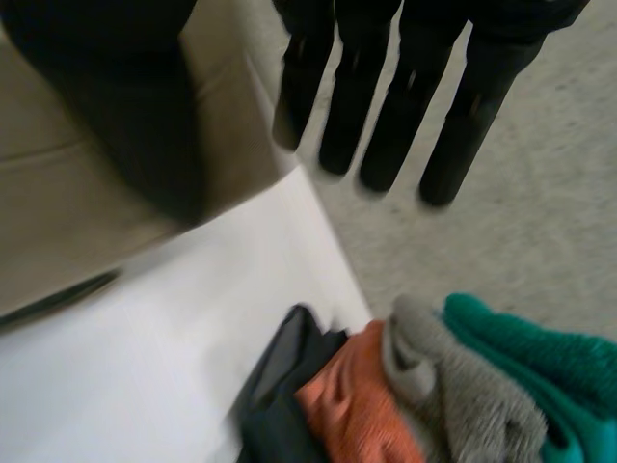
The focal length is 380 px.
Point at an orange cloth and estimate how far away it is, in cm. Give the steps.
Location: (348, 404)
Endpoints: (307, 418), (390, 393)
Size in the image = √((390 - 307)² + (418 - 393)²) = 87 px
Actual size ≈ 5.3 cm
Depth = focal length · actual size / size in the image = 380 · 5.3 / 87 = 23.1 cm
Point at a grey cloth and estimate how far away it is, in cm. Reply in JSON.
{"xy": [478, 415], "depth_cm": 19.0}
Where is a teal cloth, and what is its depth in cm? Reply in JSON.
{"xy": [576, 362], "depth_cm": 19.7}
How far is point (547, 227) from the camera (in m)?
0.545
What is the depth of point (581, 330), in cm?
56.7
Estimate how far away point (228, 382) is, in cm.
24.1
